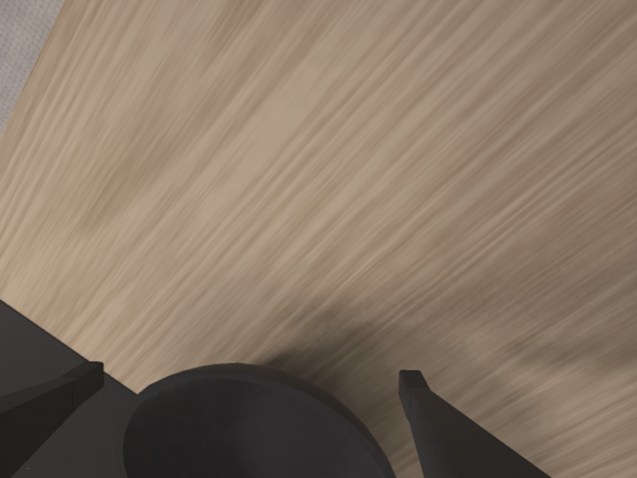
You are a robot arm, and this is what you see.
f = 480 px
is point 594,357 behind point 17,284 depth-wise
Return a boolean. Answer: false
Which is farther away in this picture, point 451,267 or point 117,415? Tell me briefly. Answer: Point 117,415 sits farther back.
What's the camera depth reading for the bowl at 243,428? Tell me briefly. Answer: 17 cm from the camera.
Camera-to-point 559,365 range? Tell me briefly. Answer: It's 14 cm away.
